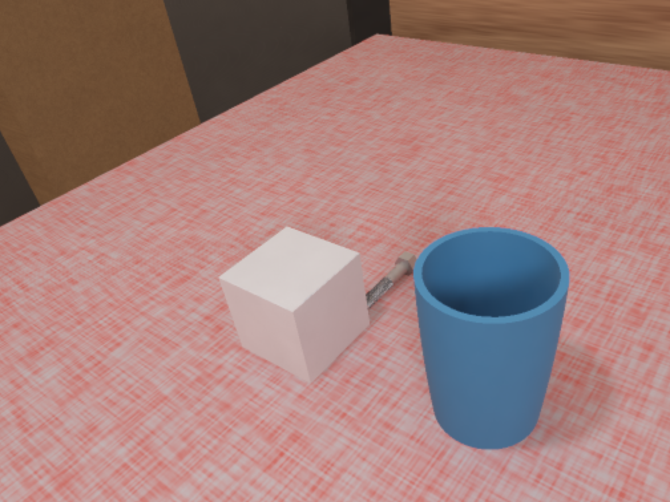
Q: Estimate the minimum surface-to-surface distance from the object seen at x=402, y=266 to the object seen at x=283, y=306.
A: 6 mm
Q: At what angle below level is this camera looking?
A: 36 degrees
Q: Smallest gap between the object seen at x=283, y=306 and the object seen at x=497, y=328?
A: 54 mm
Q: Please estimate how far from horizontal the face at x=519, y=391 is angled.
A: 86 degrees
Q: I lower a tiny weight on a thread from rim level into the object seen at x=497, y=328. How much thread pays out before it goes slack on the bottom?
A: 78 mm
